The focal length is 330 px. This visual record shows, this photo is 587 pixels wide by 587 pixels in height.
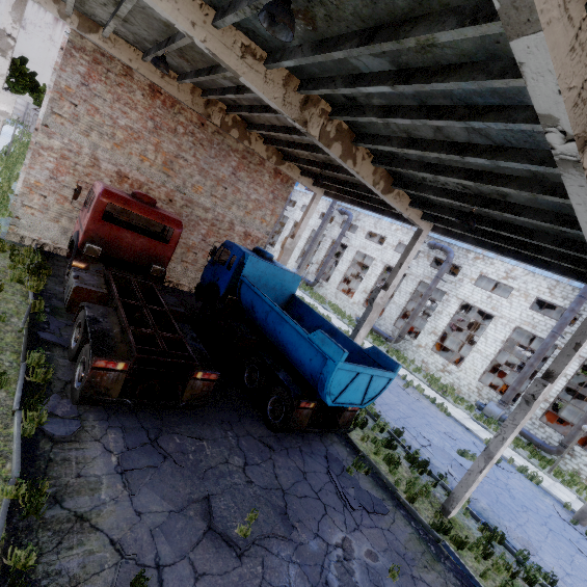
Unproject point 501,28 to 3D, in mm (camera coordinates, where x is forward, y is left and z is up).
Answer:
(3714, -2185, 2785)

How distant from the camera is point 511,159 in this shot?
637 centimetres

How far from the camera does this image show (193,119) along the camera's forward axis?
14.2 meters

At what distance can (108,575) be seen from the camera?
14.1 ft

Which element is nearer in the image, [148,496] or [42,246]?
[148,496]

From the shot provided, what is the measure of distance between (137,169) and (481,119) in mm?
12692

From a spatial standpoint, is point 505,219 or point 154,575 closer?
point 154,575

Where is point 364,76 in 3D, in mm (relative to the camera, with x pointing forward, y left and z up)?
(6494, -1316, 4068)

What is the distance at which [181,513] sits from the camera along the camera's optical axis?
5.58 m

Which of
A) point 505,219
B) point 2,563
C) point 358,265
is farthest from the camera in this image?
point 358,265

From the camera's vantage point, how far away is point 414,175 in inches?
397

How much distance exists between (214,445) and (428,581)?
554cm

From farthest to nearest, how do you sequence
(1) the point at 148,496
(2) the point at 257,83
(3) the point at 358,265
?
1. (3) the point at 358,265
2. (2) the point at 257,83
3. (1) the point at 148,496

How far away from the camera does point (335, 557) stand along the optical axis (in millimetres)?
6430

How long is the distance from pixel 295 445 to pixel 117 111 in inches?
530

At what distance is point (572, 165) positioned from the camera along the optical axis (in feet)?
14.7

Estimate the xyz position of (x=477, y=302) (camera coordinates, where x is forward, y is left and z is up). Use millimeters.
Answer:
(28314, -15314, -855)

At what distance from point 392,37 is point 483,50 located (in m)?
1.19

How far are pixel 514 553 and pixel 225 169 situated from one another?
17.6 metres

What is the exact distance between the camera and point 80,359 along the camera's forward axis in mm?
6946

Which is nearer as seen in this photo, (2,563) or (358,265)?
(2,563)

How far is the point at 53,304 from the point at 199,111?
9156 millimetres

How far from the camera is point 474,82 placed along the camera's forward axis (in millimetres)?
4819
